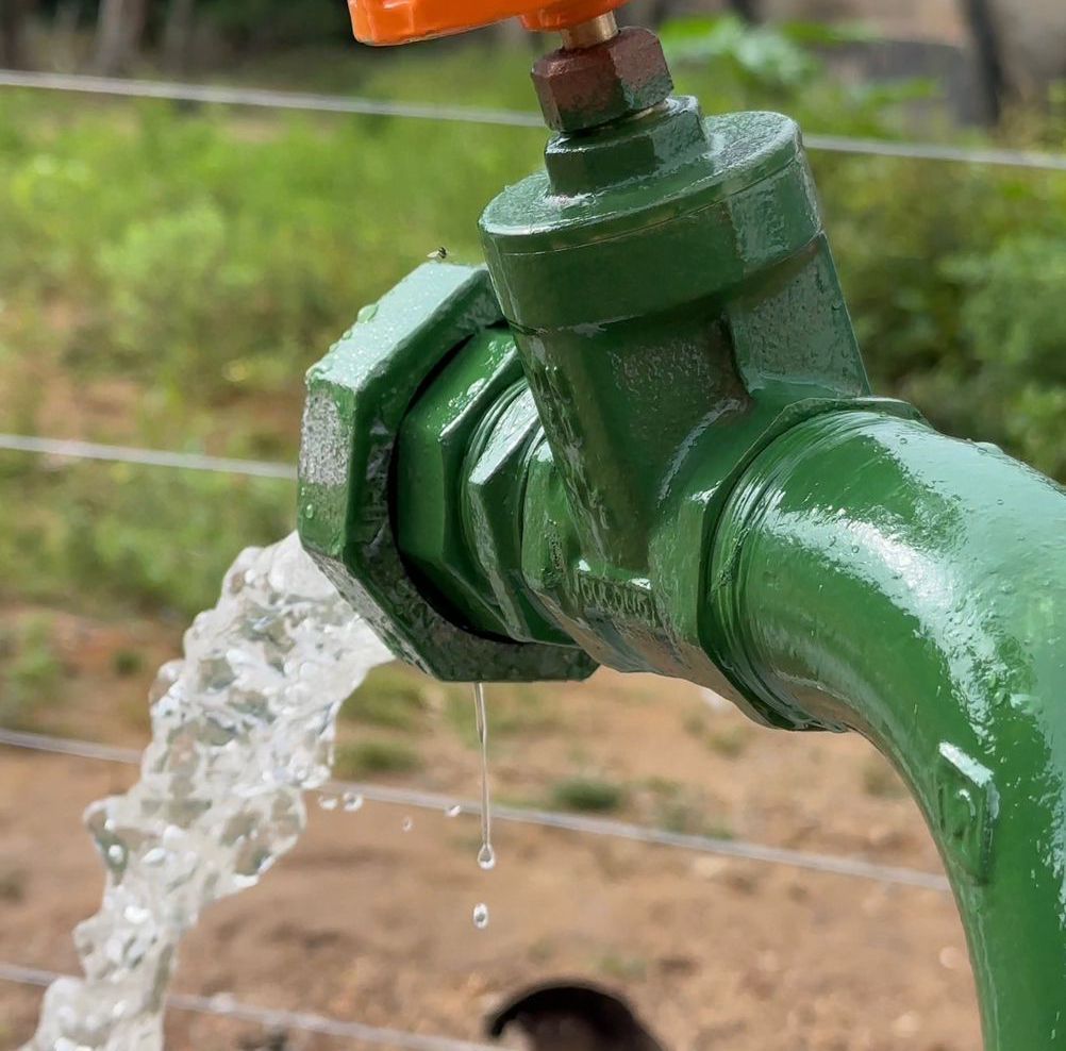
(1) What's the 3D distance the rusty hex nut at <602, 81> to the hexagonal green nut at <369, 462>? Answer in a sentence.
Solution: The distance of the rusty hex nut at <602, 81> from the hexagonal green nut at <369, 462> is about 0.098 meters.
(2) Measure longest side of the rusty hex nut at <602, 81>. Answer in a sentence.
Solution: Tip to tip, the rusty hex nut at <602, 81> measures about 0.021 meters.
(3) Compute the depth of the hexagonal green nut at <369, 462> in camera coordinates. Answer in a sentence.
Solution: The distance between the lens and the hexagonal green nut at <369, 462> is 0.465 meters.
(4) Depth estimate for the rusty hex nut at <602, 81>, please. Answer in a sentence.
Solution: In camera coordinates, the rusty hex nut at <602, 81> has a depth of 0.399 meters.
